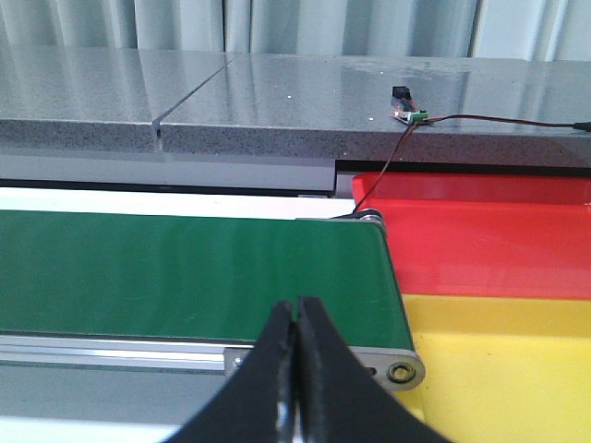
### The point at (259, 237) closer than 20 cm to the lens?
no

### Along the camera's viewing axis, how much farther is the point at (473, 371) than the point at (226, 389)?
about 26.2 cm

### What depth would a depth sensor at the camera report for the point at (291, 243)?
about 36.0 cm

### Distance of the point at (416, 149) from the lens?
about 55.4 cm

